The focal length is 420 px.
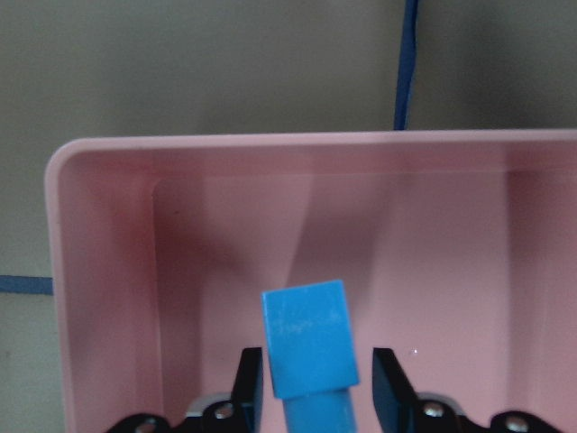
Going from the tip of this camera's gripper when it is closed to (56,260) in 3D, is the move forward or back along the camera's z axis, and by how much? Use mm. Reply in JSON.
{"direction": "back", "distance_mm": 20}

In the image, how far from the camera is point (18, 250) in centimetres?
24.0

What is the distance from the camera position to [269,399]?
0.834 ft

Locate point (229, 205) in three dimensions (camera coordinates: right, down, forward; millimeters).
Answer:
(-36, -8, 244)

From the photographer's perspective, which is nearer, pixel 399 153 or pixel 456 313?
pixel 399 153

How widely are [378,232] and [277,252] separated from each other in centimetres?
6.2

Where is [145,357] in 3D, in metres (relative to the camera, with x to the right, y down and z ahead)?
(-0.077, 0.074, 0.223)

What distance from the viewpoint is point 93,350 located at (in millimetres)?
161

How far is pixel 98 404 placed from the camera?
16.3cm

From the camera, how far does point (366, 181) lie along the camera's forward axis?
24.8 centimetres

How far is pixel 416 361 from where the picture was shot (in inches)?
10.21

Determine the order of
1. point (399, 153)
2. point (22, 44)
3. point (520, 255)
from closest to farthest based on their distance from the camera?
point (399, 153) → point (22, 44) → point (520, 255)

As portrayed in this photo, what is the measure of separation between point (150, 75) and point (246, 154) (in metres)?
0.113

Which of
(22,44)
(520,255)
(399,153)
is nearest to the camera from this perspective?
(399,153)

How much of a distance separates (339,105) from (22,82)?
0.591ft

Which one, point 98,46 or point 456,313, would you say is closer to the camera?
point 98,46

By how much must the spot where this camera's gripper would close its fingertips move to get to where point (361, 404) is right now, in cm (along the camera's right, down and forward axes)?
(3.2, 5.8, 9.9)

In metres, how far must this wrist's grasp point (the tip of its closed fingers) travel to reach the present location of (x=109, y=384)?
0.090

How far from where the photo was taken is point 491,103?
0.256 metres

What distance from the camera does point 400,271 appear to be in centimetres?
25.4

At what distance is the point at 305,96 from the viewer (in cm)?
24.7

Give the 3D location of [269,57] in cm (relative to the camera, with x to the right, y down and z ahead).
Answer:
(-1.3, -9.4, 24.4)

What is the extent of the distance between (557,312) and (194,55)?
0.901 feet

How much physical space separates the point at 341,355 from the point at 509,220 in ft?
0.526

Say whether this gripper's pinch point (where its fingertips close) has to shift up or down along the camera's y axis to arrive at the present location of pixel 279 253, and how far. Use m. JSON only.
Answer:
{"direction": "up", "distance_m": 0.037}

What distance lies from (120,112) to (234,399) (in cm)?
18.1

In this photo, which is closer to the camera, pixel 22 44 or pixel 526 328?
pixel 22 44
